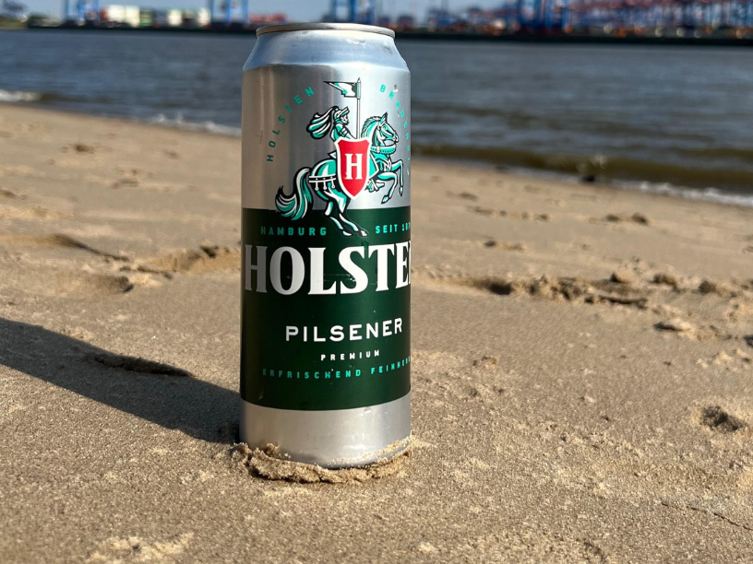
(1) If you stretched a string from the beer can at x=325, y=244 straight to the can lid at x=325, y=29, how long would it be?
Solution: roughly 8.5 centimetres
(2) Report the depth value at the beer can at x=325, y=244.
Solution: roughly 47.8 centimetres
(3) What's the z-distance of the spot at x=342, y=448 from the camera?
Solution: roughly 48.6 centimetres
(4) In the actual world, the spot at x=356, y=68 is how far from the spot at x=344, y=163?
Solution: roughly 3.7 centimetres
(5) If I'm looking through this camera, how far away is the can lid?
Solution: roughly 47.7 centimetres
